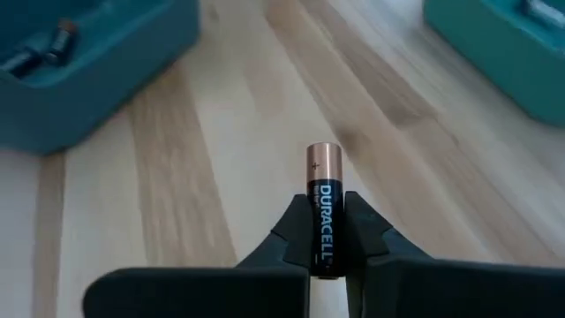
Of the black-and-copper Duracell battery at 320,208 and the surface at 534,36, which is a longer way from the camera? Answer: surface at 534,36
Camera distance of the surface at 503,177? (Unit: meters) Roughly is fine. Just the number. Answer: 0.18
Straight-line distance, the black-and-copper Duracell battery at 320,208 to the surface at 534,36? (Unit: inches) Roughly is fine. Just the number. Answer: 8
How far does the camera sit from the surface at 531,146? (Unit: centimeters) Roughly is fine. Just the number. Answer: 20
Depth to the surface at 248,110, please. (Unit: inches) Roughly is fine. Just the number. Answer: 9
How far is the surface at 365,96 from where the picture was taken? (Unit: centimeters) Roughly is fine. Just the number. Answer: 22
